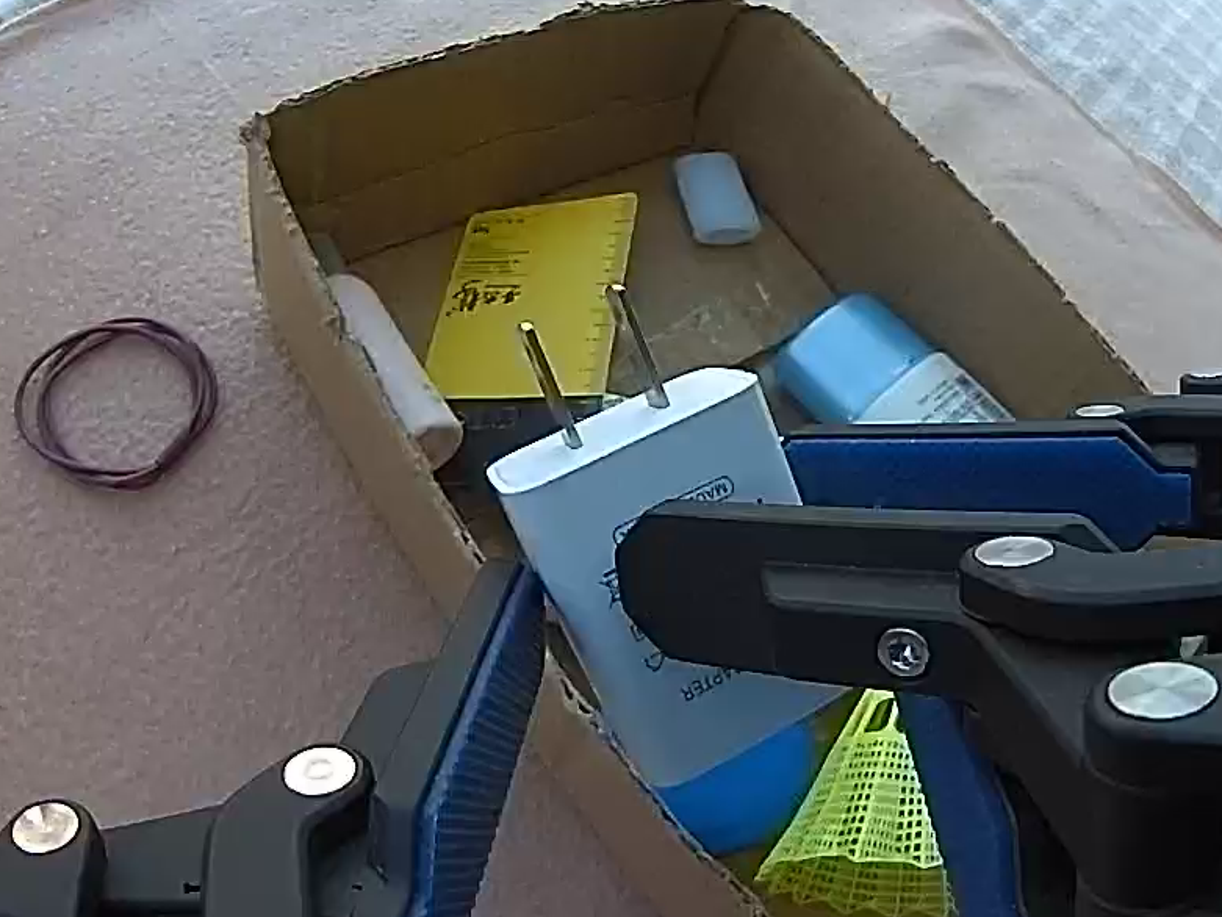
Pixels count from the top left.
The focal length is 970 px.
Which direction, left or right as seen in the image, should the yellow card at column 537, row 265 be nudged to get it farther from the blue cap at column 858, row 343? Left
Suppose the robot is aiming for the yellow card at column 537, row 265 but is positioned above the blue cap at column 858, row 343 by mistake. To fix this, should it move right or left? Left
